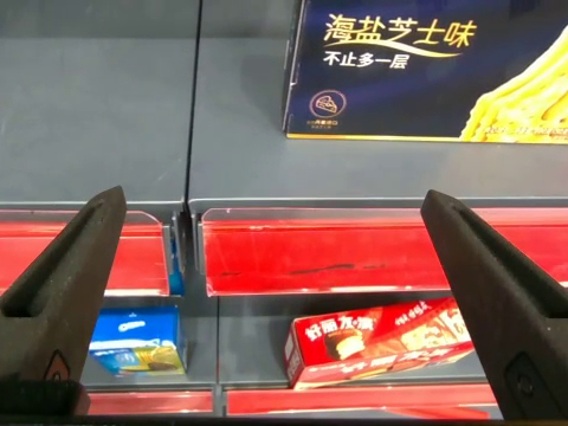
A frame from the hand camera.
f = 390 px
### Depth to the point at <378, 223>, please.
Roughly 19.1 centimetres from the viewpoint.

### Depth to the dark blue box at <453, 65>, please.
Roughly 18.2 centimetres from the viewpoint.

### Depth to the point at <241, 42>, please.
Roughly 25.5 centimetres from the viewpoint.

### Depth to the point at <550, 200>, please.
Roughly 20.5 centimetres from the viewpoint.

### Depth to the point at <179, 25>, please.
Roughly 25.8 centimetres from the viewpoint.

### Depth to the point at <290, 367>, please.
Roughly 51.2 centimetres from the viewpoint.

